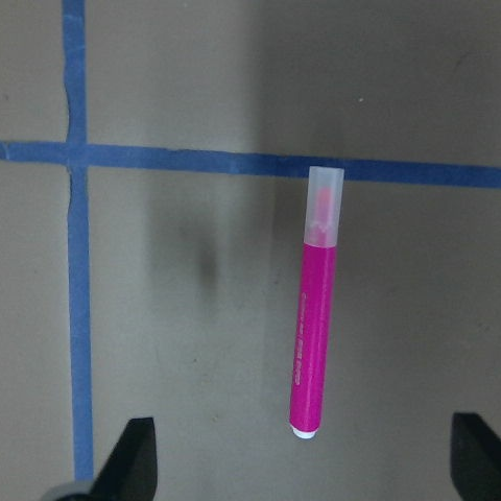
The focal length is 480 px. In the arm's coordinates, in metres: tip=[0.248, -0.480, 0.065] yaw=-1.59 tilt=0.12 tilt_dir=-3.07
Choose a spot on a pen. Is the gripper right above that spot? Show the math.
Pen: at (312, 335)
Spot straight below the gripper: (287, 340)
Gap right in the image ≈ 0.011 m
Gap up in the image ≈ 0.007 m
Image right, in the arm's axes = (cos(yaw), sin(yaw)) = (cos(-1.59), sin(-1.59)) = (-0.019, -1.000)
Image up, in the arm's axes = (-sin(yaw), cos(yaw)) = (1.000, -0.019)
Move = gap right × image right + gap up × image up = 0.011 × (-0.019, -1.000) + 0.007 × (1.000, -0.019) = (0.007, -0.011) m
Target = tip + move = (0.248, -0.480) + (0.007, -0.011) = (0.255, -0.491) m
Length of the move = √(0.007² + (-0.011)²) = 0.013 m
Lined up (within 0.02 m)? 0.013 < 0.02, so yes
